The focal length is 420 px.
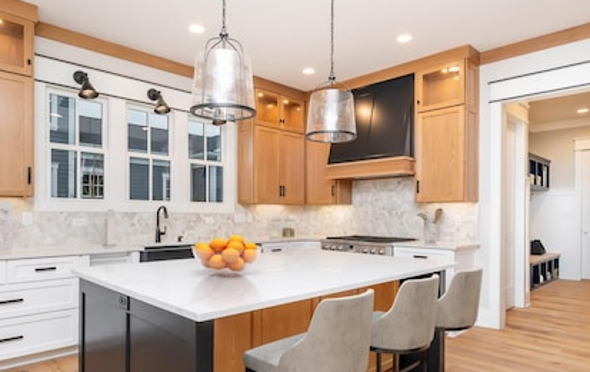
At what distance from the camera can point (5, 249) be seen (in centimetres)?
333

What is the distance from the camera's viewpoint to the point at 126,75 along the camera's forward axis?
436 cm

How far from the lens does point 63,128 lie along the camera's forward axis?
3.95 m

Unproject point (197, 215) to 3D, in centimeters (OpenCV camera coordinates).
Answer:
(-115, 35, 483)

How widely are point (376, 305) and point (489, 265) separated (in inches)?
88.1

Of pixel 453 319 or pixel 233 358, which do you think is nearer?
pixel 233 358

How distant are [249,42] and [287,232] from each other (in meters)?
2.58

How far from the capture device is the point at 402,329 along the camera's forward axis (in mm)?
1910

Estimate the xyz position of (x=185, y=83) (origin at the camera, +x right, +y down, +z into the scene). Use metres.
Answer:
(-1.27, -1.16, 4.86)

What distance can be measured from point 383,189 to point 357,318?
4.20m

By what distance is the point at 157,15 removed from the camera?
371 cm

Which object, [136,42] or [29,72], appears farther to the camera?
[136,42]

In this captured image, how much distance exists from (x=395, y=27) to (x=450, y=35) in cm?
60

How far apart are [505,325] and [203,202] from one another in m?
3.63

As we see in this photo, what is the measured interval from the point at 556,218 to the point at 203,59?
795 cm

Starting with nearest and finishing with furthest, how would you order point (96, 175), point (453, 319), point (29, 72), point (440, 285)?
point (453, 319), point (440, 285), point (29, 72), point (96, 175)

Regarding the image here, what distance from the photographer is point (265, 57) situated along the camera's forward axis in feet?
15.6

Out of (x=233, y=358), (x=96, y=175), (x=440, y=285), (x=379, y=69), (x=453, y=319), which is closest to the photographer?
(x=233, y=358)

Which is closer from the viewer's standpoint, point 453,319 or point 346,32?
point 453,319

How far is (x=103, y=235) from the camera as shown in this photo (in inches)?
159

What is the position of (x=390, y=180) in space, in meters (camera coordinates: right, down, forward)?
(1.25, -0.05, 5.54)

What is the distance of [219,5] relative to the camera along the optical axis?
3569mm

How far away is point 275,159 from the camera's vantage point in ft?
17.9
